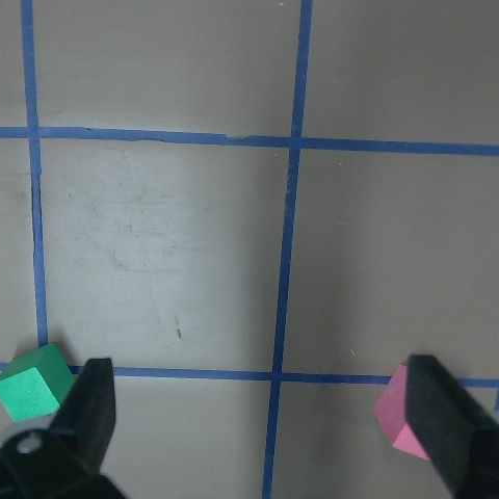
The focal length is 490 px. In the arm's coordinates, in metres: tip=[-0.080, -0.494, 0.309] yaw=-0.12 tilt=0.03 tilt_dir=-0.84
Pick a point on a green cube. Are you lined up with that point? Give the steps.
Green cube: pixel (34, 384)
Where the gripper would land: (235, 214)
Gap right in the picture ≈ -0.188 m
Gap up in the picture ≈ -0.148 m
Picture right, in the arm's axes = (cos(yaw), sin(yaw)) = (cos(-0.12), sin(-0.12)) = (0.993, -0.120)
Picture up, in the arm's axes = (-sin(yaw), cos(yaw)) = (0.120, 0.993)
Move = gap right · picture right + gap up · picture up = -0.188 · (0.993, -0.120) + (-0.148) · (0.120, 0.993) = (-0.204, -0.124) m
Goal = tip + move = (-0.080, -0.494) + (-0.204, -0.124) = (-0.284, -0.618) m
Length of the move = √((-0.204)² + (-0.124)²) = 0.239 m
Lined up (within 0.02 m)? 0.239 ≥ 0.02, so no
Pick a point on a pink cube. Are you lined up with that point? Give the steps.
Pink cube: pixel (390, 408)
Where the gripper would land: (235, 214)
Gap right in the picture ≈ 0.154 m
Gap up in the picture ≈ -0.197 m
Picture right, in the arm's axes = (cos(yaw), sin(yaw)) = (cos(-0.12), sin(-0.12)) = (0.993, -0.120)
Picture up, in the arm's axes = (-sin(yaw), cos(yaw)) = (0.120, 0.993)
Move = gap right · picture right + gap up · picture up = 0.154 · (0.993, -0.120) + (-0.197) · (0.120, 0.993) = (0.129, -0.214) m
Goal = tip + move = (-0.080, -0.494) + (0.129, -0.214) = (0.049, -0.708) m
Length of the move = √(0.129² + (-0.214)²) = 0.250 m
Lined up (within 0.02 m)? 0.250 ≥ 0.02, so no
